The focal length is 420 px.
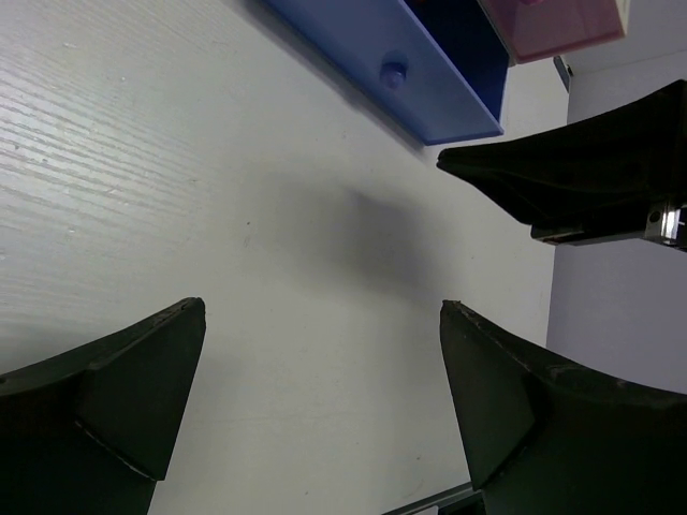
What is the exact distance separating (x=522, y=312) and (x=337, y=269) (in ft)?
1.386

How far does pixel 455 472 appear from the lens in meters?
0.488

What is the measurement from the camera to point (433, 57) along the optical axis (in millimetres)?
282

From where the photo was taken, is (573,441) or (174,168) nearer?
(573,441)

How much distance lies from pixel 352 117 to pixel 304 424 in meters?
0.236

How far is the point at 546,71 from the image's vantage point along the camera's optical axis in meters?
0.691

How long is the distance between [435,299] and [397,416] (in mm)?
123

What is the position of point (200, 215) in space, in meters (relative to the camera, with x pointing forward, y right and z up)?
(0.239, -0.077, 0.026)

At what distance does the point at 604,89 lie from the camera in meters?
0.803

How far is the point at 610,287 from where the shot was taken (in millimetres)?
722

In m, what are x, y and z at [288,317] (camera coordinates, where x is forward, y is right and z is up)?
(0.289, -0.032, -0.038)

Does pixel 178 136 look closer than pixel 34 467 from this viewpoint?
No

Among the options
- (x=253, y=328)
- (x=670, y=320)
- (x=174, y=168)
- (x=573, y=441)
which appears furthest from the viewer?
(x=670, y=320)

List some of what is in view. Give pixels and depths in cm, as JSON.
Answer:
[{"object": "blue drawer", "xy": [429, 87], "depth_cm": 31.7}, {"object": "pink drawer", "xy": [558, 24], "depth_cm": 31.6}]

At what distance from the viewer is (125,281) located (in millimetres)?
209

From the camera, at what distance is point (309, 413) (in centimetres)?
30.8

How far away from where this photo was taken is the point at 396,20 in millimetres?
257

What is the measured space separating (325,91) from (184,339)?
23.6cm
